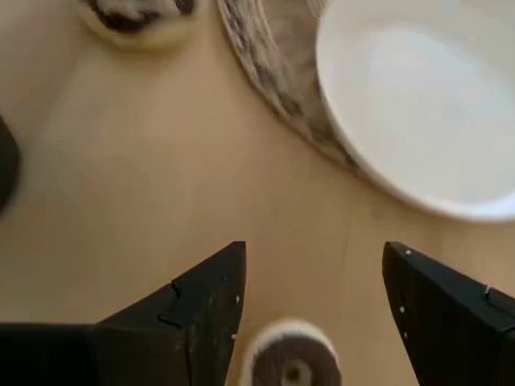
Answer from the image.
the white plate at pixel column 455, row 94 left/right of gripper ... right
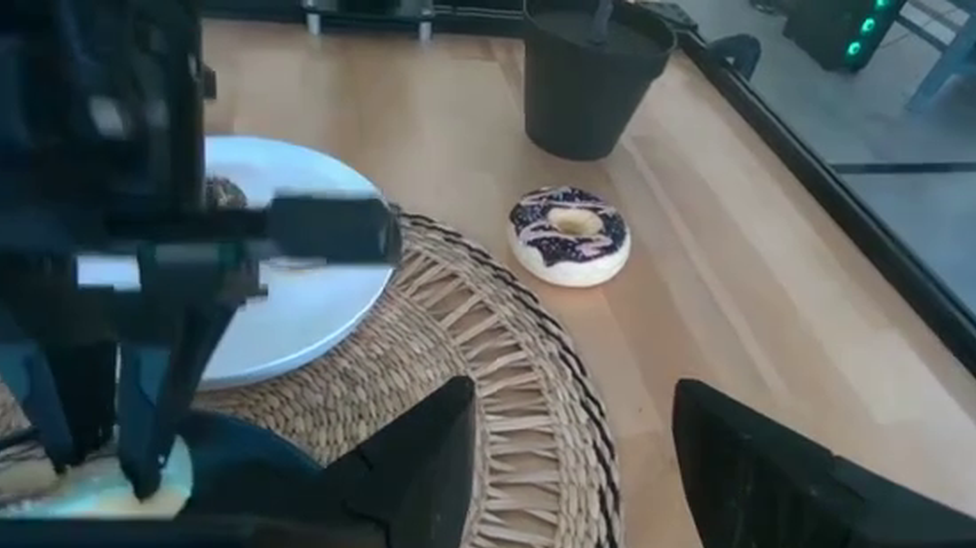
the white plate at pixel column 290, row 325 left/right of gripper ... left
